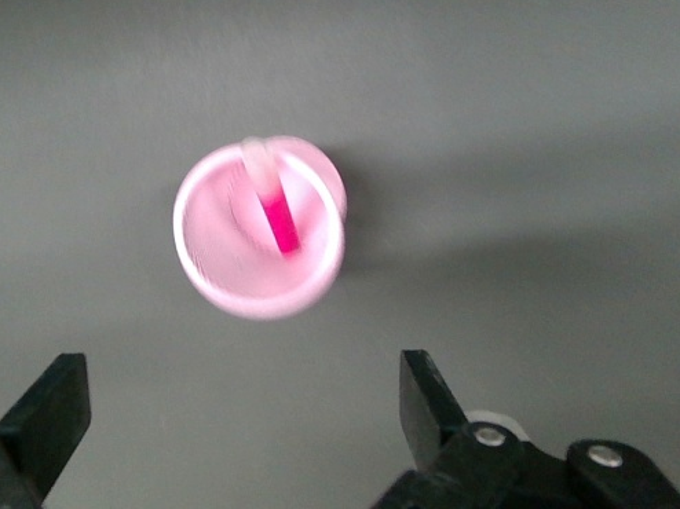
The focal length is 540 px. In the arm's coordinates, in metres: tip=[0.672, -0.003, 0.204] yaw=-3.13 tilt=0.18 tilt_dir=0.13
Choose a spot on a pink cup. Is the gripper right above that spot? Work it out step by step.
Pink cup: pixel (237, 262)
Going straight down, the gripper lands at: (308, 264)
Error right in the image: about -0.047 m
Error up in the image: about -0.004 m
Image right, in the arm's axes = (cos(yaw), sin(yaw)) = (cos(-3.13), sin(-3.13)) = (-1.000, -0.012)
Image up, in the arm's axes = (-sin(yaw), cos(yaw)) = (0.012, -1.000)
Move = error right * image right + error up * image up = -0.047 * (-1.000, -0.012) + (-0.004) * (0.012, -1.000) = (0.047, 0.005) m
New position = tip + move = (0.672, -0.003) + (0.047, 0.005) = (0.719, 0.002) m
Length of the move = sqrt(0.047^2 + 0.005^2) = 0.047 m
Lined up (within 0.02 m)? 0.047 >= 0.02, so no
